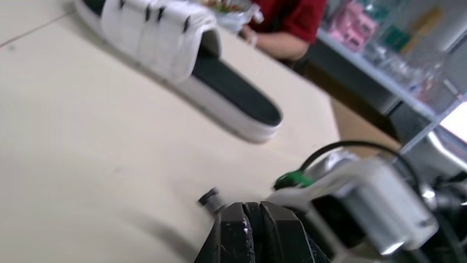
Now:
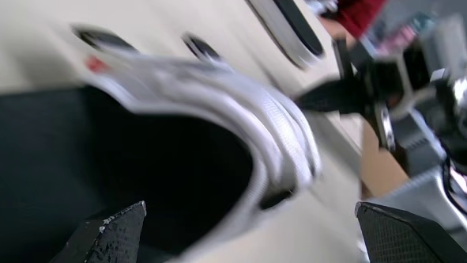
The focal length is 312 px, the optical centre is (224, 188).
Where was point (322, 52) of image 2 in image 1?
[278, 117]
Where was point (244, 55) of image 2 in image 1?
[191, 182]
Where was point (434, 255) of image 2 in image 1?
on the gripper
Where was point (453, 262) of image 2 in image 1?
on the gripper
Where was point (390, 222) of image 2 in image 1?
on the gripper
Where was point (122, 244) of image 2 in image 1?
on the gripper
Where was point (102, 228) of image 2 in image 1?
on the gripper
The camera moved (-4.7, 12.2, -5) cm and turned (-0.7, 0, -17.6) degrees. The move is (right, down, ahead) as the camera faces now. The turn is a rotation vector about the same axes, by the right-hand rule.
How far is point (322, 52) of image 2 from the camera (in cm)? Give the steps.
Match in image 1: (278, 117)
Lens distortion: small
With the camera's turn undone = (278, 117) rotated by (0.7, 0, 17.6) degrees = (298, 133)
Disparity in y = 133 - 52 = 81 px
Pixels from centre = 133 - 188 = -55 px
Depth = (focal length · move down - pixels from centre · move ahead) / disparity = (312 · 12.2 - (-55) · (-5)) / 81 = (3806.4 - 275) / 81 = 3531.4 / 81 = 43.6 cm
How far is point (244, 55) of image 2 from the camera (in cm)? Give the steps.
Match in image 1: (191, 182)
Lens distortion: small
With the camera's turn undone = (191, 182) rotated by (0.7, 0, 17.6) degrees = (195, 169)
Disparity in y = 169 - 55 = 114 px
Pixels from centre = 169 - 188 = -19 px
Depth = (focal length · move down - pixels from centre · move ahead) / disparity = (312 · 12.2 - (-19) · (-5)) / 114 = (3806.4 - 95) / 114 = 3711.4 / 114 = 32.6 cm
